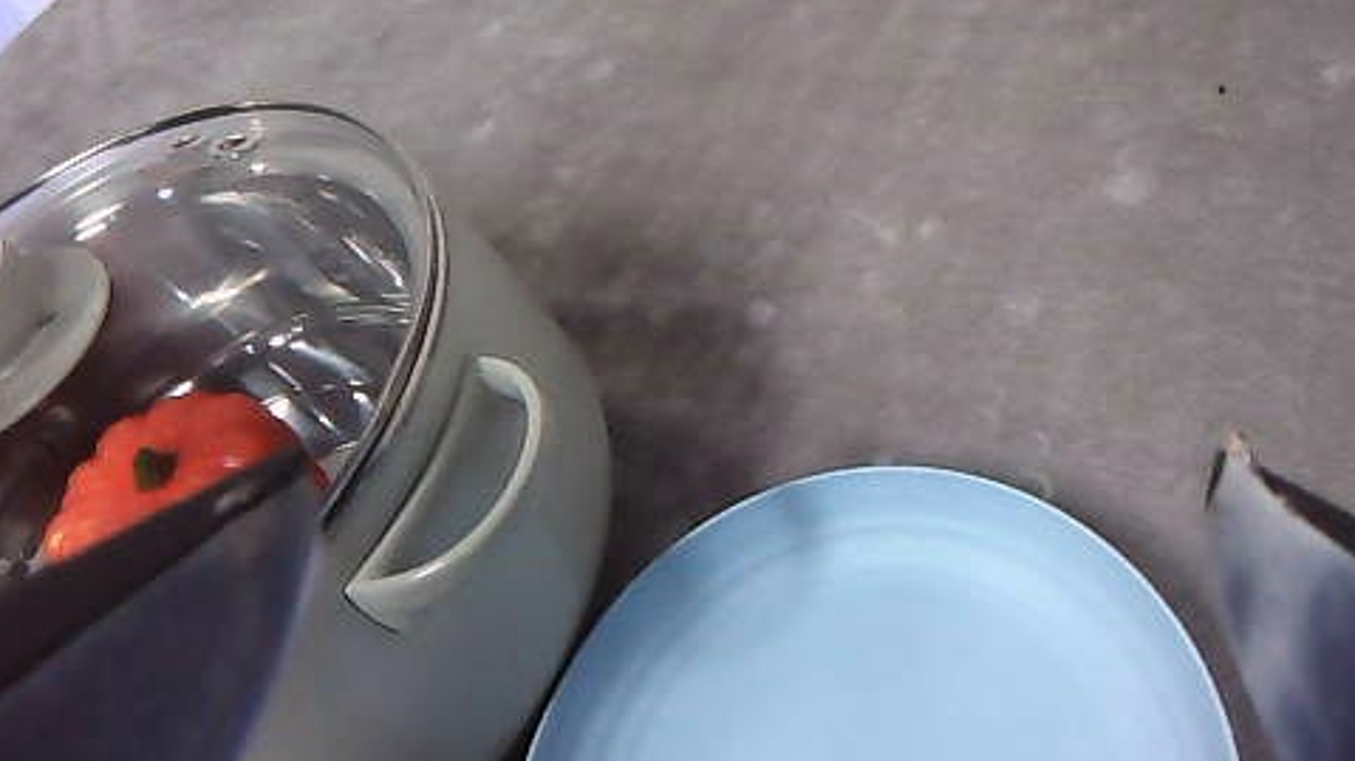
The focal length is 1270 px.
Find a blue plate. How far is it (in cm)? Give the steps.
Position in the image: (909, 657)
Edge pixels: (555, 693), (1214, 693)
Apparent span = 1214 - 555 = 659 px
True span ≈ 19.0 cm
Distance = focal length × true span / apparent span = 1270 × 19.0 / 659 = 36.6 cm
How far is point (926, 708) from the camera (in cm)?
37.3
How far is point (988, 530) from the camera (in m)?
0.388
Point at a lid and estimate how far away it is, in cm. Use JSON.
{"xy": [250, 247], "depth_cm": 46.3}
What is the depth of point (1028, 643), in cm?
37.3
